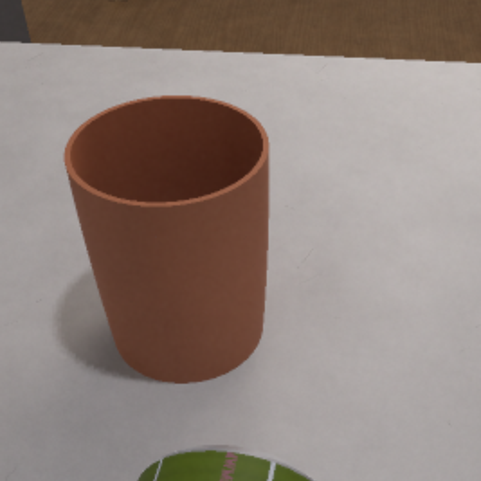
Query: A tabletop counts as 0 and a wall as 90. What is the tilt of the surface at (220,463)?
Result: 5 degrees
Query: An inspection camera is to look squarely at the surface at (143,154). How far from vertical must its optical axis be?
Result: 89 degrees
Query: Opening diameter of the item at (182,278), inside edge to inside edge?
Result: 7.1 cm
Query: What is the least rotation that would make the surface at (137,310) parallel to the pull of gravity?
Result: 2 degrees
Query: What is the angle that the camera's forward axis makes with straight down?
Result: 50 degrees
